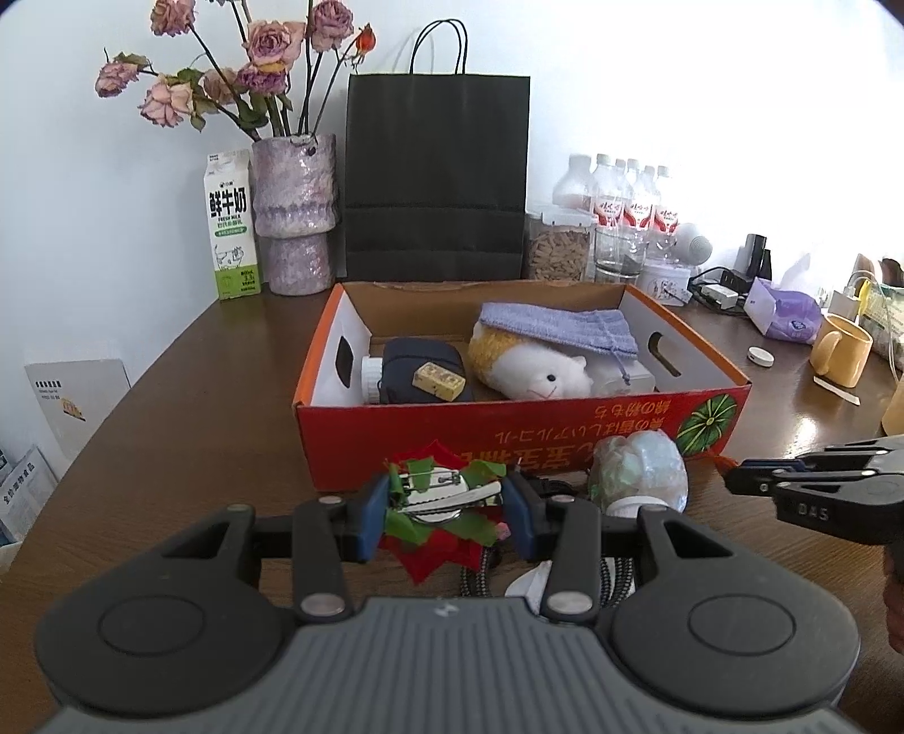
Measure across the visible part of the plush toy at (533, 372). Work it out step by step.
Physical size ≈ 11.1 cm
Endpoints: (468, 352), (591, 390)
Apparent size = sqrt((591 - 468)^2 + (390 - 352)^2) = 129 px
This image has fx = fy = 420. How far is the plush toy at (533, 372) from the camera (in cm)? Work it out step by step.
Depth = focal length * physical size / apparent size = 420 * 11.1 / 129 = 36.1 cm
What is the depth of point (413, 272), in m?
0.60
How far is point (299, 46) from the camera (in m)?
0.37
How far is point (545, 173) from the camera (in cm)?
64.0
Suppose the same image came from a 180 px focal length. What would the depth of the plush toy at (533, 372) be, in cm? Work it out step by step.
Depth = focal length * physical size / apparent size = 180 * 11.1 / 129 = 15.5 cm
